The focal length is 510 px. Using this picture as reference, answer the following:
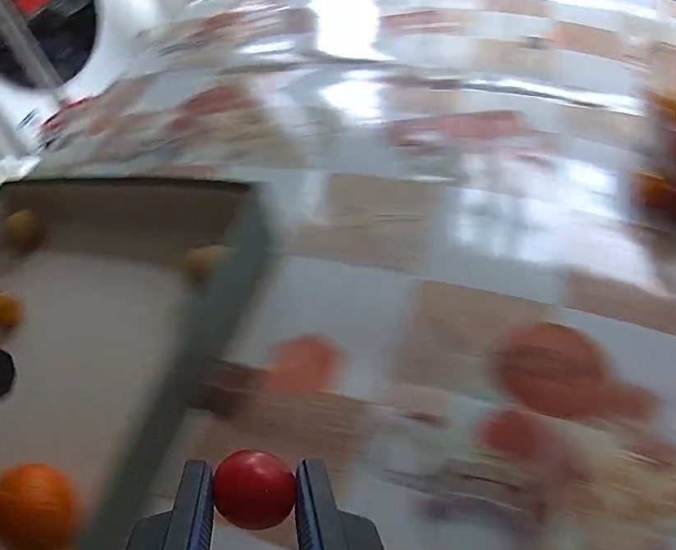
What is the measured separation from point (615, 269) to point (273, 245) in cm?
16.8

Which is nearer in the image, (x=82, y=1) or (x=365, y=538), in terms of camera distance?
(x=365, y=538)

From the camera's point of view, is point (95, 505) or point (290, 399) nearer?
point (95, 505)

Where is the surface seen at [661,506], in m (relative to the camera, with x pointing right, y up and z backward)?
(0.125, -0.078, -0.145)

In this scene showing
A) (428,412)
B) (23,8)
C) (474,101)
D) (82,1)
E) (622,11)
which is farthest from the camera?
(82,1)

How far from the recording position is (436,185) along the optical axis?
0.261 meters

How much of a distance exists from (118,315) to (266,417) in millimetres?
100

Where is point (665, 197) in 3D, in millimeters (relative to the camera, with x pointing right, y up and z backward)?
(175, 47, -225)

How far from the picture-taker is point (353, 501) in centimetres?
16.7

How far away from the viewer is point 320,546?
0.078 meters

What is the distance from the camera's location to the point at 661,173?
22.8 centimetres

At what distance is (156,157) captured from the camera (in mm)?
325

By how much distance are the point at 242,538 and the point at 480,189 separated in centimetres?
20.0

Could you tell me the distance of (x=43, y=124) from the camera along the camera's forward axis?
1212 millimetres

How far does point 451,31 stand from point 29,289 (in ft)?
1.198

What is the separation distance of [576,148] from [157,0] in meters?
1.760

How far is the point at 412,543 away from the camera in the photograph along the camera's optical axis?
155 millimetres

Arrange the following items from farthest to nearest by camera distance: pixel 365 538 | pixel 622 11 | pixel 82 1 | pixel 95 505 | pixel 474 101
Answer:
pixel 82 1 > pixel 622 11 > pixel 474 101 > pixel 95 505 > pixel 365 538

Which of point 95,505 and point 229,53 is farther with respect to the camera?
point 229,53

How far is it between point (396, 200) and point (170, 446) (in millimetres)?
161

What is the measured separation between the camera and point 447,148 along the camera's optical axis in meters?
0.280

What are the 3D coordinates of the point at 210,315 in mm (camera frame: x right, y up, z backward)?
(-52, -16, -200)

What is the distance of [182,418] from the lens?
0.192 meters
